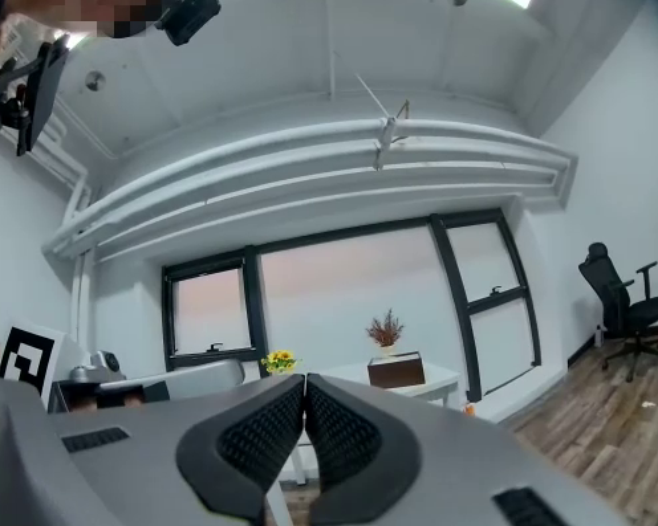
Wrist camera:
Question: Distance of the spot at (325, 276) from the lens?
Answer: Its depth is about 5.6 ft.

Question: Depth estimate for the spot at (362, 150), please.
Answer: I'd estimate 4.0 ft.

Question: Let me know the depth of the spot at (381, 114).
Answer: Approximately 5.7 ft.

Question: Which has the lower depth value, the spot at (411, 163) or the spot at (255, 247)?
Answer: The spot at (411, 163), by the look of it.

